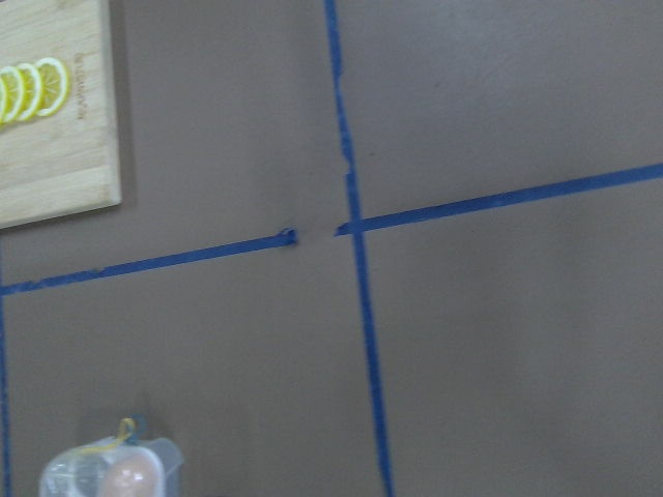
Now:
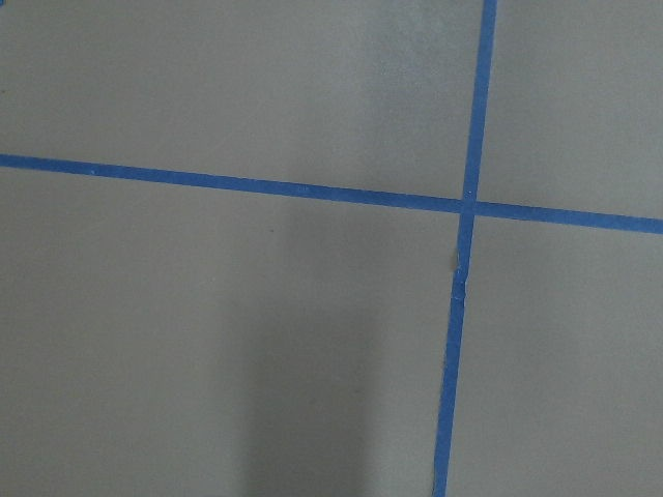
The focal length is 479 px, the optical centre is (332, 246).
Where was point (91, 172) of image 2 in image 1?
[495, 205]
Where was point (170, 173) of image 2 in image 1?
[585, 182]
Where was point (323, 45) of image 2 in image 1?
out of view
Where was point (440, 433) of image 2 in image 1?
out of view
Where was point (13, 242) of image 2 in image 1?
[436, 295]
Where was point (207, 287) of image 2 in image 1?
out of view
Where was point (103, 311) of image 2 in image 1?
[560, 338]
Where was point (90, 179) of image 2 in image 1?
[497, 213]
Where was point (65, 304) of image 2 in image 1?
[516, 342]
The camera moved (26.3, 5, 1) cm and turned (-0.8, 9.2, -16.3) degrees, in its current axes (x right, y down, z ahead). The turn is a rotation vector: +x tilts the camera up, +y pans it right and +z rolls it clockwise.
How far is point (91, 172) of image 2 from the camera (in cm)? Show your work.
In image 1: (495, 205)
Lens distortion: small
With the camera's turn undone = (495, 205) rotated by (0.8, -9.2, 16.3) degrees = (420, 235)
Parallax in x = 420 - 91 = 329 px
Pixels from centre = 420 - 332 = 88 px
Depth = (focal length * move right - pixels from centre * move ahead) / parallax = (479 * 26.3 - 88 * 1) / 329 = (12597.7 - 88) / 329 = 12509.7 / 329 = 38.0 cm
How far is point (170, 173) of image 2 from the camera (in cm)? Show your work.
In image 1: (585, 182)
Lens distortion: small
With the camera's turn undone = (585, 182) rotated by (0.8, -9.2, 16.3) degrees = (503, 238)
Parallax in x = 503 - 170 = 333 px
Pixels from centre = 503 - 332 = 171 px
Depth = (focal length * move right - pixels from centre * move ahead) / parallax = (479 * 26.3 - 171 * 1) / 333 = (12597.7 - 171) / 333 = 12426.7 / 333 = 37.3 cm
